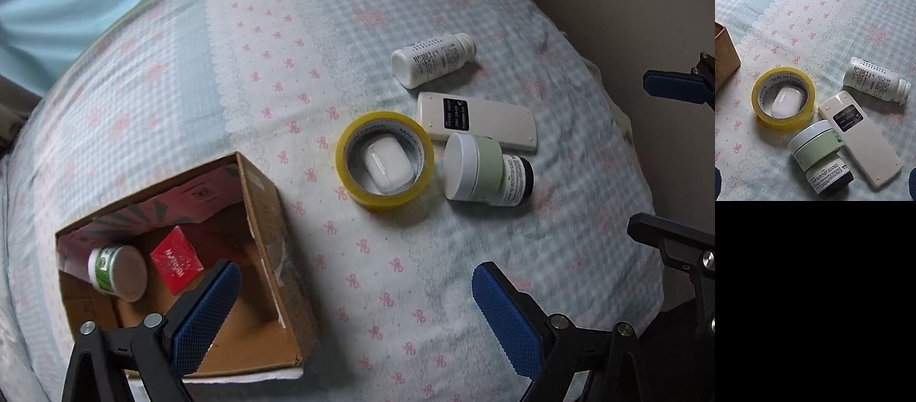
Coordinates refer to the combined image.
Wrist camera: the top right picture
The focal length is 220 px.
**Width of the small dark-capped bottle located at (831, 181) please. [millimeters]**
55 mm

**From the camera's point of view, which is nearer: the white earbud case located at (787, 102) or the small dark-capped bottle located at (831, 181)?**
the small dark-capped bottle

**How far back from the lens is the white remote located at (860, 142) in millimeters?**
321 mm

**Tell me the distance from the camera to the green jar located at (815, 146). [millimeters]**
277 mm

**The white pill bottle located at (875, 81) — how wide is it in reality in millimeters?**
48 mm

